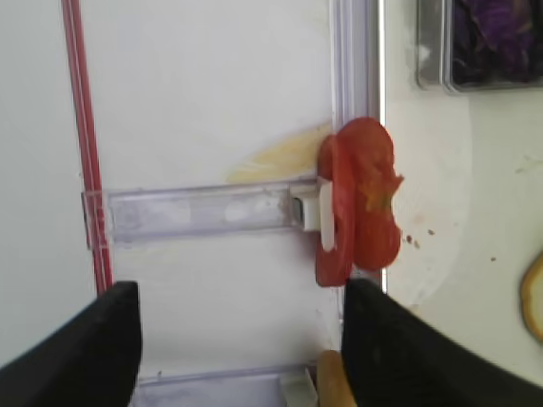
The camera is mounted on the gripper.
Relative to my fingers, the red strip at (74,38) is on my left.
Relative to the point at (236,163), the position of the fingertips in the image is lower.
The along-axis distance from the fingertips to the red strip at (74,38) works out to 0.206 metres.
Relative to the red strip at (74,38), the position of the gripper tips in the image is lower.
